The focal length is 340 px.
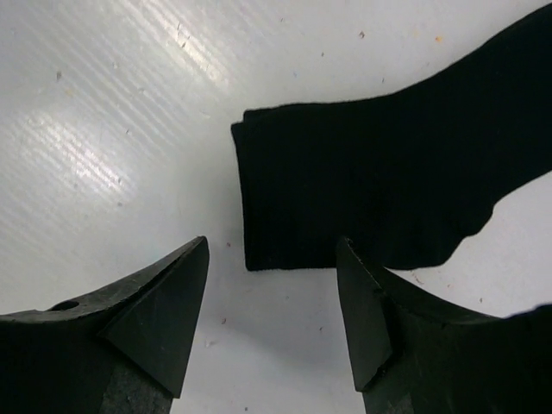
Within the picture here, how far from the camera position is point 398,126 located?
18.1 centimetres

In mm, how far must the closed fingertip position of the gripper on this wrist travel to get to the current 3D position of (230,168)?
46

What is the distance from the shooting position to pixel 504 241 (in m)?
0.211

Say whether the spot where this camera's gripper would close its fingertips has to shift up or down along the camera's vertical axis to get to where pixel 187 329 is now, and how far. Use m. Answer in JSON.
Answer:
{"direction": "down", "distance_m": 0.025}

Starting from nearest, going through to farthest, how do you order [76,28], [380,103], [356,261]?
[356,261]
[76,28]
[380,103]

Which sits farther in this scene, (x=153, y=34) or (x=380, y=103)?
(x=380, y=103)

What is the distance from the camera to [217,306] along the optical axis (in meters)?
0.180

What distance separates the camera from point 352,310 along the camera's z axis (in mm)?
111

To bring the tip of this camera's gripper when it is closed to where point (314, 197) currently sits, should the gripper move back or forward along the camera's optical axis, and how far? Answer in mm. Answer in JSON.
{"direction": "forward", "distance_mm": 29}

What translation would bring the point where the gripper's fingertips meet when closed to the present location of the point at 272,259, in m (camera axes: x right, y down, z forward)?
(0.000, 0.010, 0.031)

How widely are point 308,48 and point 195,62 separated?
5.5 cm

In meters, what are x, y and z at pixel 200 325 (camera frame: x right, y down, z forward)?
(-0.044, 0.064, 0.180)

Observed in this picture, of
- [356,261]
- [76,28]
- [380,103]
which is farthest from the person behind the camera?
[380,103]

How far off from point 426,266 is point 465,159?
0.216 ft

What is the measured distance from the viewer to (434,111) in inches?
7.22

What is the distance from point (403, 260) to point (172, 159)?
138mm

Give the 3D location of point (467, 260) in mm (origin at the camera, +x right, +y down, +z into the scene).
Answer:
(113, 34, 208)

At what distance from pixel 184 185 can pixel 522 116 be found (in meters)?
0.194

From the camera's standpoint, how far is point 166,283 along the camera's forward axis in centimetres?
9.6

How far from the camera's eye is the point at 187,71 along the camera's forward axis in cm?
15.7

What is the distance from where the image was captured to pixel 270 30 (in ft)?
0.527

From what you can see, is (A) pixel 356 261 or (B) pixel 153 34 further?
(B) pixel 153 34

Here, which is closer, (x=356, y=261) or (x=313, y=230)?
(x=356, y=261)

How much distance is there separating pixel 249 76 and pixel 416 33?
0.298ft

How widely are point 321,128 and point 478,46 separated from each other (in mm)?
101

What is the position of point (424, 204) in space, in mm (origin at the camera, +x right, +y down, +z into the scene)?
(80, 0, 191)

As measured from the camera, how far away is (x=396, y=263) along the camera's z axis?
0.641 feet
